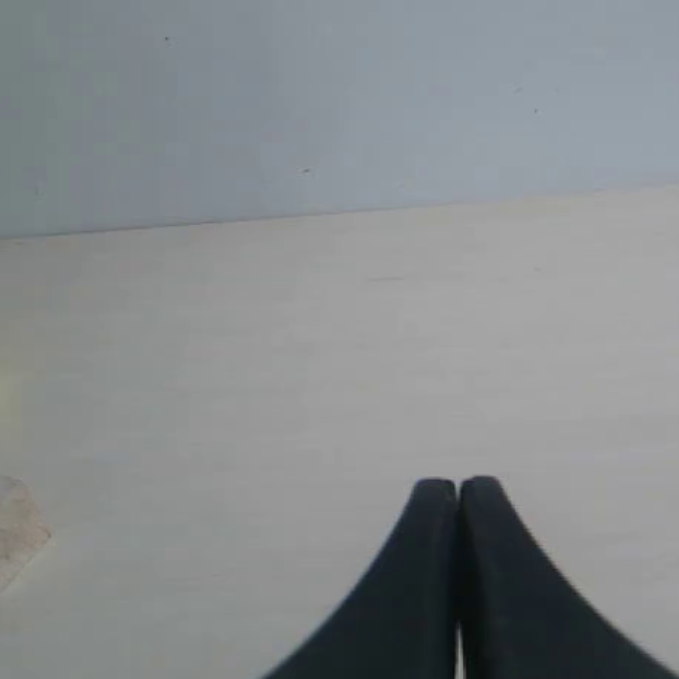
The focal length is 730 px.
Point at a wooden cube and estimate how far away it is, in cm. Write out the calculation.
Pixel: (3, 533)
Opposite edges: (11, 478), (11, 582)
Size in pixels = 582 - 478 = 104 px
True size ~ 4.9 cm
Depth = focal length * true size / size in pixels = 730 * 4.9 / 104 = 34.4 cm
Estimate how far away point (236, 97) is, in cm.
63.6
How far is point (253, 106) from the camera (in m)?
0.641
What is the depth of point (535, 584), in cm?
8.4
